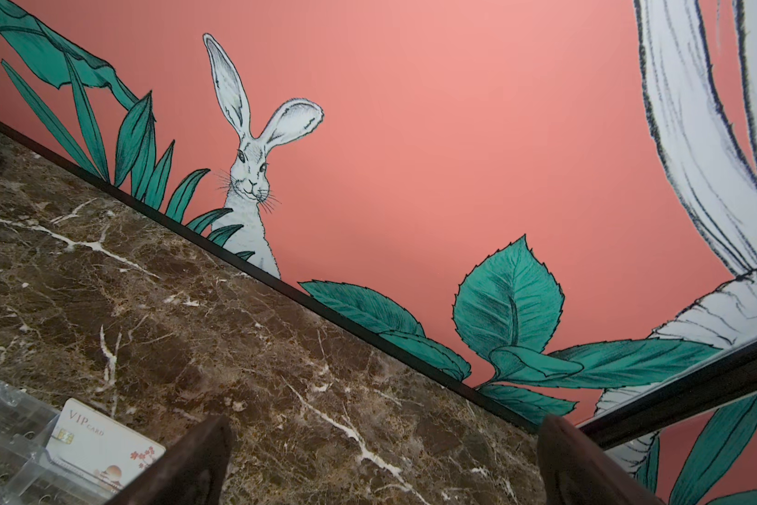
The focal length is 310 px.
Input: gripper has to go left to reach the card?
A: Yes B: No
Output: A: Yes
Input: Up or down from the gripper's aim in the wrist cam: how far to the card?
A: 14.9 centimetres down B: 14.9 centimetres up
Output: A: 14.9 centimetres down
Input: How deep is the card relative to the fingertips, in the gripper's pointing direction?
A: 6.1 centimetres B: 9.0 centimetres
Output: B: 9.0 centimetres
